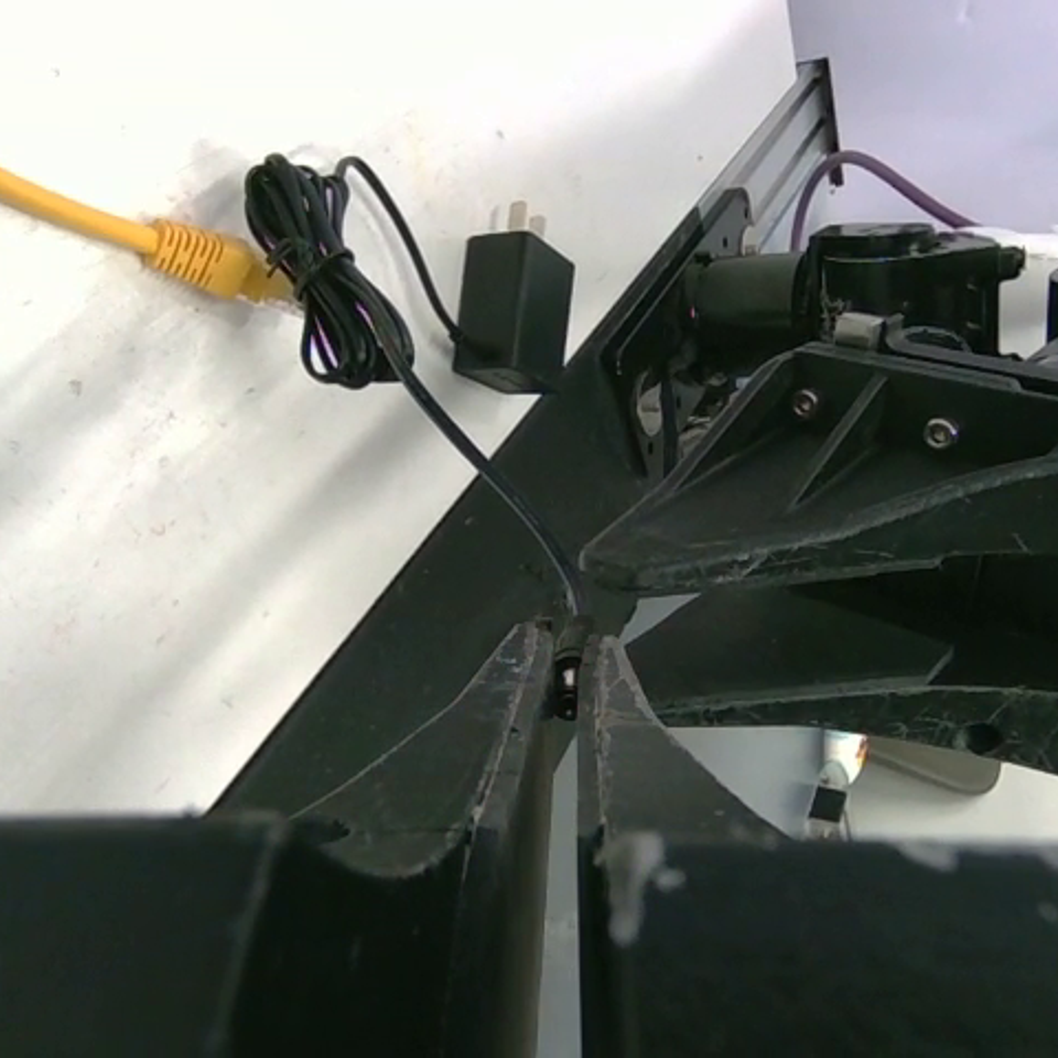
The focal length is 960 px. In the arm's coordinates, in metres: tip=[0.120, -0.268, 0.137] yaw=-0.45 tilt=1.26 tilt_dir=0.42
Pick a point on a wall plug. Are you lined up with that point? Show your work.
Wall plug: pixel (510, 309)
Where the gripper would land, going straight down: (53, 596)
Offset right in the image: about 0.145 m
Offset up in the image: about 0.082 m
Image right, in the arm's axes = (cos(yaw), sin(yaw)) = (cos(-0.45), sin(-0.45)) = (0.900, -0.435)
Image up, in the arm's axes = (-sin(yaw), cos(yaw)) = (0.435, 0.900)
Move = offset right * image right + offset up * image up = 0.145 * (0.900, -0.435) + 0.082 * (0.435, 0.900) = (0.166, 0.011) m
Target = tip + move = (0.120, -0.268) + (0.166, 0.011) = (0.286, -0.257) m
Length of the move = sqrt(0.166^2 + 0.011^2) = 0.166 m
Lined up (within 0.02 m)? 0.166 >= 0.02, so no
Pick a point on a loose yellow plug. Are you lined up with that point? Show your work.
Loose yellow plug: pixel (190, 254)
Where the gripper would land, going straight down: (53, 596)
Offset right in the image: about 0.031 m
Offset up in the image: about 0.078 m
Image right, in the arm's axes = (cos(yaw), sin(yaw)) = (cos(-0.45), sin(-0.45)) = (0.900, -0.435)
Image up, in the arm's axes = (-sin(yaw), cos(yaw)) = (0.435, 0.900)
Move = offset right * image right + offset up * image up = 0.031 * (0.900, -0.435) + 0.078 * (0.435, 0.900) = (0.062, 0.057) m
Target = tip + move = (0.120, -0.268) + (0.062, 0.057) = (0.182, -0.211) m
Length of the move = sqrt(0.062^2 + 0.057^2) = 0.084 m
Lined up (within 0.02 m)? 0.084 >= 0.02, so no
